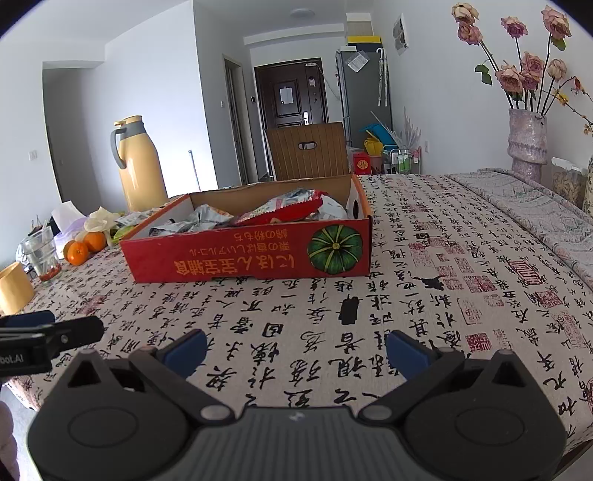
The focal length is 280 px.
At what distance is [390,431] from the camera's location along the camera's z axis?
49mm

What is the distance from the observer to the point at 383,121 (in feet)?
8.863

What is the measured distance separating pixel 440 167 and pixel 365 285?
65.50 inches

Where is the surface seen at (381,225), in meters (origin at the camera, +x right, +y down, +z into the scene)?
(0.135, -0.069, 0.429)

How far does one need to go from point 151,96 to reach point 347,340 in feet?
10.980

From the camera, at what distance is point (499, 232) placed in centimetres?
36.2

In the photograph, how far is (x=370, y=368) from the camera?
0.631 feet

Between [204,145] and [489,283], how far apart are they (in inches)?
117.06

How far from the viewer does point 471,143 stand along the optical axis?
1058 millimetres

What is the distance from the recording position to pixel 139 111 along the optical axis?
241.9cm

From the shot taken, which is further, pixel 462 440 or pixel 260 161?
pixel 260 161

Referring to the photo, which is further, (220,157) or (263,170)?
(263,170)

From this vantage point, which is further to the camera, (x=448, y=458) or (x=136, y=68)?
(x=136, y=68)

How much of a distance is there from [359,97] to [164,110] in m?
2.170

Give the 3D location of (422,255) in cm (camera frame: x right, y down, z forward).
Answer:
(15.9, -1.5, 32.7)

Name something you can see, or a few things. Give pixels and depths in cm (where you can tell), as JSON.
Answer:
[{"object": "yellow cup", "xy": [13, 289]}, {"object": "red cardboard box", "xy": [252, 255], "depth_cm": 30.4}]

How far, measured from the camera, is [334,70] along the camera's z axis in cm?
378.9

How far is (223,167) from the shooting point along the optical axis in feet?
9.974
